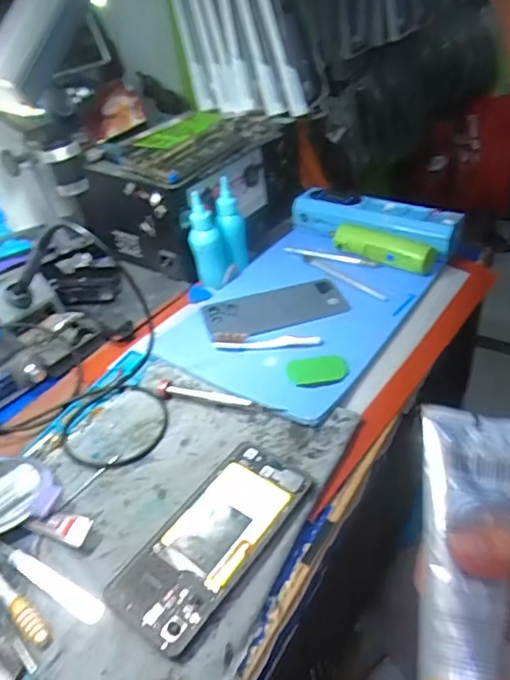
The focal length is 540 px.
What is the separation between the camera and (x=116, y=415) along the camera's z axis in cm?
49.7

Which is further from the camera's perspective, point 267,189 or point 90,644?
point 267,189

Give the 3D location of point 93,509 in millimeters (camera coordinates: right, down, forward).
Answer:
(-128, 134, 426)

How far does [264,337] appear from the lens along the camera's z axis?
560mm

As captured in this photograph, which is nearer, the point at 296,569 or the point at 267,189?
the point at 296,569

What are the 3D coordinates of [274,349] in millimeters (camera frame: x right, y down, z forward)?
(20, 10, 544)

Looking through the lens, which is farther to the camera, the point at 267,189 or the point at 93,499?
the point at 267,189

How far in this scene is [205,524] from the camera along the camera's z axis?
39.4cm

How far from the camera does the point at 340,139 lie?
1.025m

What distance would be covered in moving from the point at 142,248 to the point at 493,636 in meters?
0.554

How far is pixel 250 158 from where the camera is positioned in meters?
0.665

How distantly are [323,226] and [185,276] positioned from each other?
0.193 m

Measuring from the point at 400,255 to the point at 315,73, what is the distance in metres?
0.309

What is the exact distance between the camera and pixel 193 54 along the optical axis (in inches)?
28.01

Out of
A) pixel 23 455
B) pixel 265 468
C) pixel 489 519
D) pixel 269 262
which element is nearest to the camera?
pixel 489 519

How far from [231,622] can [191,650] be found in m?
0.029

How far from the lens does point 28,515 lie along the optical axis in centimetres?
40.7

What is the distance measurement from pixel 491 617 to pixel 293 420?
228mm

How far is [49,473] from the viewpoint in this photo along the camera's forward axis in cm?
43.3

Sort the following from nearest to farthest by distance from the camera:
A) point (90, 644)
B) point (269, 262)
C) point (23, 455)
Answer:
point (90, 644)
point (23, 455)
point (269, 262)

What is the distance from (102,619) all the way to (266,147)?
21.68 inches

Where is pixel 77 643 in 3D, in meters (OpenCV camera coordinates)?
(-0.114, 0.195, 0.344)

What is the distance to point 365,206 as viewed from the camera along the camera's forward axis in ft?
2.226
